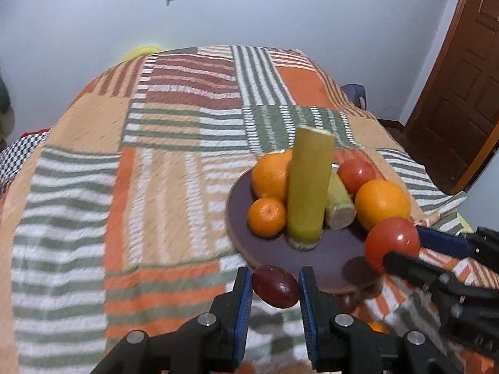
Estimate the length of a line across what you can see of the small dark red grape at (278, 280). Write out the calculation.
Physical size ≈ 1.9 cm
Opposite edges: (265, 301), (286, 270)
Size in the image = √((286 - 265)² + (301 - 270)²) = 37 px
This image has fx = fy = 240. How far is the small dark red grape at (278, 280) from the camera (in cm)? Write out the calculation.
Distance = focal length · physical size / size in the image = 240 · 1.9 / 37 = 12.3 cm
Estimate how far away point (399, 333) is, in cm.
18.2
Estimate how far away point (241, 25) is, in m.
0.934
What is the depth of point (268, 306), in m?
0.191
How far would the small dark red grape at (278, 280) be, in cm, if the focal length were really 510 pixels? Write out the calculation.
Distance = focal length · physical size / size in the image = 510 · 1.9 / 37 = 26.2 cm
